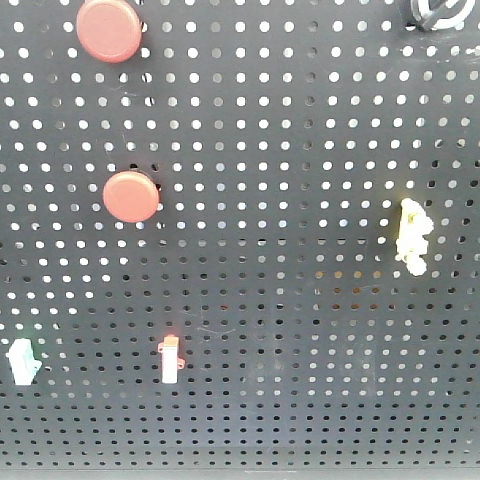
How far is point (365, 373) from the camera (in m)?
0.450
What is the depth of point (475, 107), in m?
0.345
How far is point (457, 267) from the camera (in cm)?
40.5
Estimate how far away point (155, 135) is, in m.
0.349
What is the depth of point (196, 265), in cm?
39.8
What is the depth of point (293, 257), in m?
0.397
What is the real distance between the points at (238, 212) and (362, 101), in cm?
12.1
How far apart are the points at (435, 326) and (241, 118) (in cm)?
24.7
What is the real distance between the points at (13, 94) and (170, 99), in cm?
10.7
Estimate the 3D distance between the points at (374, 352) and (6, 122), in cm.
34.8
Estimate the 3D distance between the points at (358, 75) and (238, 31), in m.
0.086
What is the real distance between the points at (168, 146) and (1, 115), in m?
0.117
